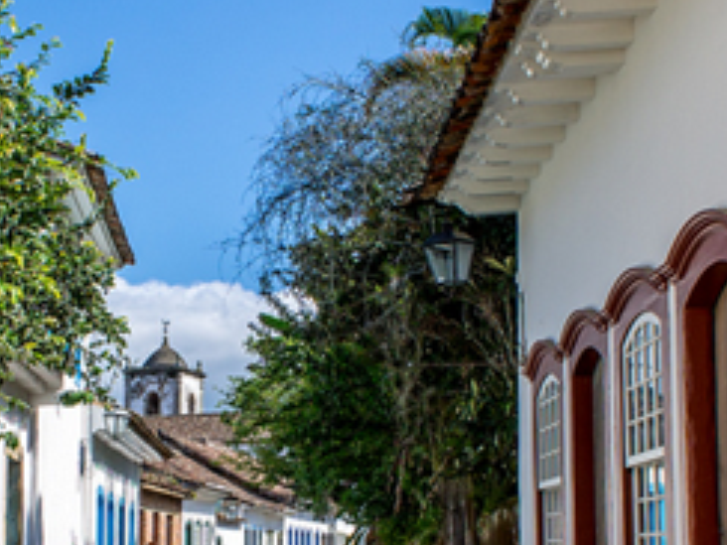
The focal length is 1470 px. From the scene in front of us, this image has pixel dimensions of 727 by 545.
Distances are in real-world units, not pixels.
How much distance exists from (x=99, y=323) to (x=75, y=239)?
1.84ft

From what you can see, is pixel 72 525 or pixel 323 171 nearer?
pixel 323 171

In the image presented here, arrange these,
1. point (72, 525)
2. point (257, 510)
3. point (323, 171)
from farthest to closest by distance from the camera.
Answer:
point (257, 510) → point (72, 525) → point (323, 171)

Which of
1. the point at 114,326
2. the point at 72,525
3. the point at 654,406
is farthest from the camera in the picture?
the point at 72,525

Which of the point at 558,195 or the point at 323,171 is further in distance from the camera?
the point at 323,171

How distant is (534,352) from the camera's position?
10.1 meters

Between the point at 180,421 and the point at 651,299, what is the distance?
52.3 metres

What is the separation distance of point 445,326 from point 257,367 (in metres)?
4.03

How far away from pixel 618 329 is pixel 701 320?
49.6 inches

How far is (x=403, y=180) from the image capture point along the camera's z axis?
42.1 ft

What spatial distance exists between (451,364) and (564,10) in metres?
5.19

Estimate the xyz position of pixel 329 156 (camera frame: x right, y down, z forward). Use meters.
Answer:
(-0.31, -1.01, 13.05)

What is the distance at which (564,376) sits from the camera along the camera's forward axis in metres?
9.14

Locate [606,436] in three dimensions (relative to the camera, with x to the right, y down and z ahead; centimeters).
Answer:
(137, 93, 838)

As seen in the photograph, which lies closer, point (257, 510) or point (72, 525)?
point (72, 525)

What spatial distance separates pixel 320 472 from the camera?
48.1 feet

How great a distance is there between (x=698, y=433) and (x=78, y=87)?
3.63 meters

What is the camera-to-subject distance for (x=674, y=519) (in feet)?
22.3

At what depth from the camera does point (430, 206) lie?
1222 cm

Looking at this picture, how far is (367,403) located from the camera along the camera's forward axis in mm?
13464

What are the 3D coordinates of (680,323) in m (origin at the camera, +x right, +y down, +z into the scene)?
(1.42, 0.23, 6.75)

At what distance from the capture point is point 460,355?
12.5 m

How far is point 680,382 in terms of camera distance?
6.77 metres
